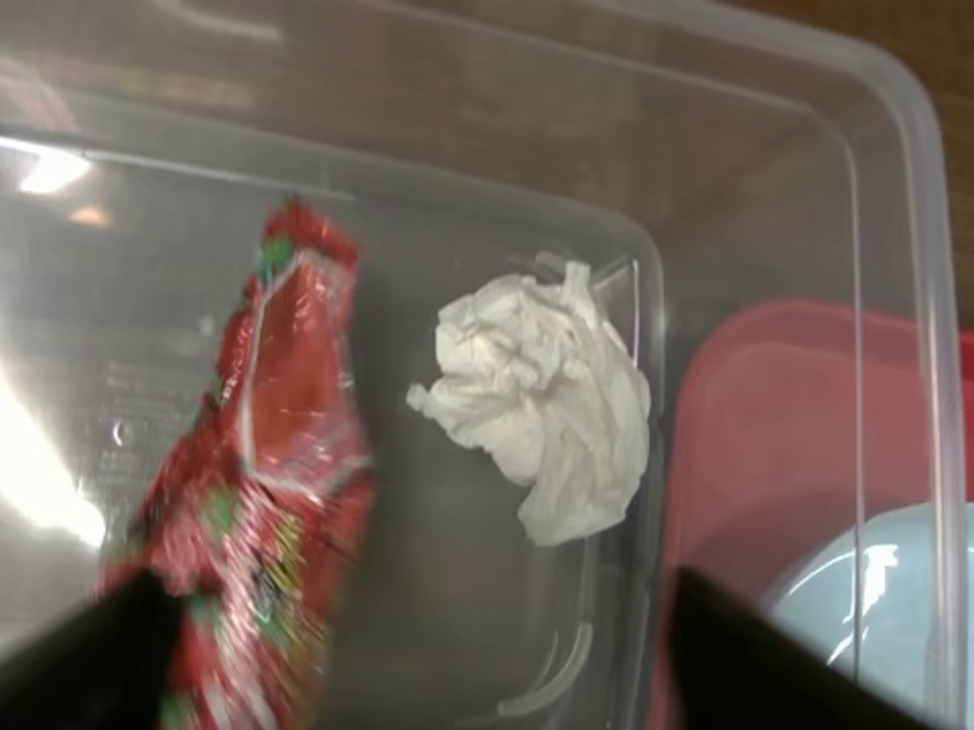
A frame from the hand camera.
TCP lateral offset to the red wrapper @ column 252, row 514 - left: 3.4 cm
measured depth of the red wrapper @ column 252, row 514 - 13.3 cm
